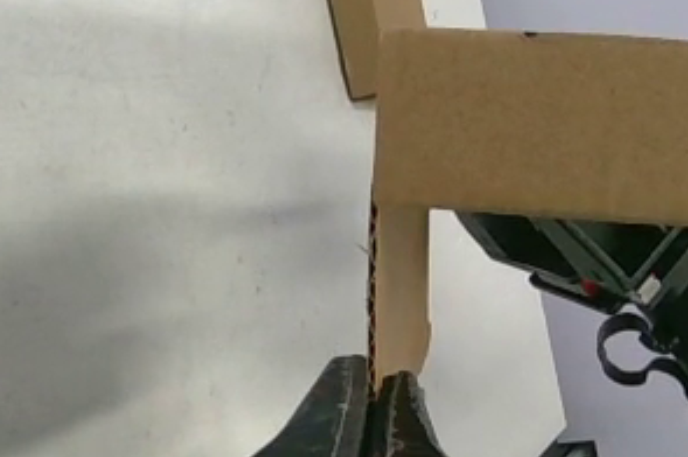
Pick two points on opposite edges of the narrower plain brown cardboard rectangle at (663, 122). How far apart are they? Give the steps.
Real span ≈ 2.5 cm
Edges: (657, 222), (669, 40)
Apparent span = √((669 − 657)² + (222 − 40)²) = 182 px
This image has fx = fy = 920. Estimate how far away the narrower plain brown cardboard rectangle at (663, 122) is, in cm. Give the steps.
Distance = focal length × real span ÷ apparent span = 920 × 2.5 ÷ 182 = 12.6 cm
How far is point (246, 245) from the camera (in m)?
0.428
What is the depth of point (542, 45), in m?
0.127
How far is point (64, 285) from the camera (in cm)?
32.4
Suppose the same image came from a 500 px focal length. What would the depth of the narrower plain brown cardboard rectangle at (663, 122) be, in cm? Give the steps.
Distance = focal length × real span ÷ apparent span = 500 × 2.5 ÷ 182 = 6.9 cm
